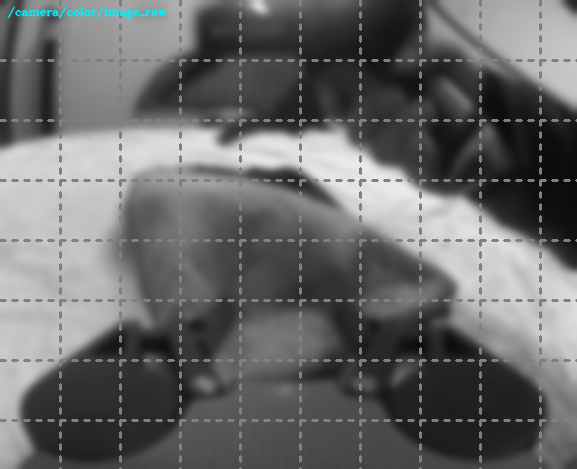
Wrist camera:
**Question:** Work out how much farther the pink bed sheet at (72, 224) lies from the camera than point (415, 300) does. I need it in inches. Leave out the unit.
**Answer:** 1.7

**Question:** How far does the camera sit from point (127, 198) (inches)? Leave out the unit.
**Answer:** 10.4

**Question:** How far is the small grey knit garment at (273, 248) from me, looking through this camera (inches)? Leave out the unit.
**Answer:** 6.8

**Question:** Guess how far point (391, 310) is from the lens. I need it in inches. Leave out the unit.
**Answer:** 6.0

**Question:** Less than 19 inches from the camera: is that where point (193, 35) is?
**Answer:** No.

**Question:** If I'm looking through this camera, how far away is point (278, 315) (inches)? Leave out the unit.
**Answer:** 5.6

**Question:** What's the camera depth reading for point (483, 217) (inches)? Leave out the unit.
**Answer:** 16.8

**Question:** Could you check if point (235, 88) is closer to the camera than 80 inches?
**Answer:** Yes.

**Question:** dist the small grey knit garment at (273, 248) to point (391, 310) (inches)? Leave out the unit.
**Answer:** 3.3

